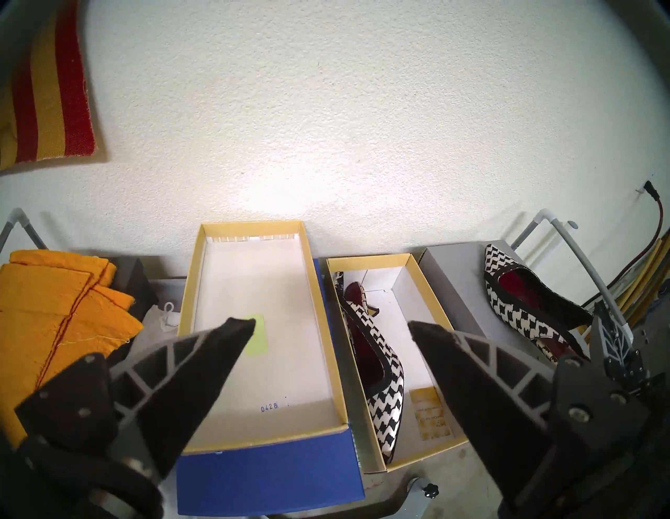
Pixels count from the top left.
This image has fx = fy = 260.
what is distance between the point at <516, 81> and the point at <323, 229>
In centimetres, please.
34.3 cm

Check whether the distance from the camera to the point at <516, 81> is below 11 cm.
No

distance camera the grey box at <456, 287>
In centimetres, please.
35.5 cm

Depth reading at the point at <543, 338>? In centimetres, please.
27.5 cm

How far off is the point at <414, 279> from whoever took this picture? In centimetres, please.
40.2 cm

